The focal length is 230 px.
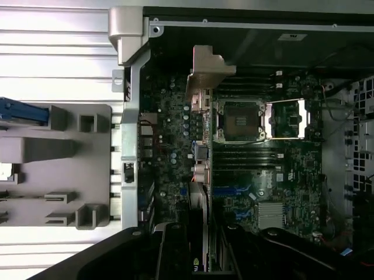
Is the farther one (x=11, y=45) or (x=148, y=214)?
(x=11, y=45)

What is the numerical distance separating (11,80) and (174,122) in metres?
0.289

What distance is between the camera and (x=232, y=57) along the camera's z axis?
350 millimetres

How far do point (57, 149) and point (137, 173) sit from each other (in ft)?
0.582

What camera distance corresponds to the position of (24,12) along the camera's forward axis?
0.391 metres

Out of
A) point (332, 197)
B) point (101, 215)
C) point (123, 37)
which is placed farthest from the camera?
point (332, 197)

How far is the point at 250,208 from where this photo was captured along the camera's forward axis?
38.6cm

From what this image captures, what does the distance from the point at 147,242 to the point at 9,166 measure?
377 mm

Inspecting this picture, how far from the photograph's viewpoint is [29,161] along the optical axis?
260 millimetres

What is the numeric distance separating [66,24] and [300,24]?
14.56 inches

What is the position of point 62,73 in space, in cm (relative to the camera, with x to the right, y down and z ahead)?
(-21.4, -11.9, 39.3)

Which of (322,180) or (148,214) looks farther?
(322,180)

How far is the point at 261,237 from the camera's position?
0.332ft

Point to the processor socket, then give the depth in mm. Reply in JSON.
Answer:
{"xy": [239, 119], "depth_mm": 384}

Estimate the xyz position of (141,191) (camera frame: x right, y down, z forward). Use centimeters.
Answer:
(-5.3, 5.7, 26.9)

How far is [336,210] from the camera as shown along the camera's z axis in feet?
1.302

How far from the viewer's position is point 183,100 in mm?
380

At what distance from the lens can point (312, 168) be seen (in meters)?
0.391
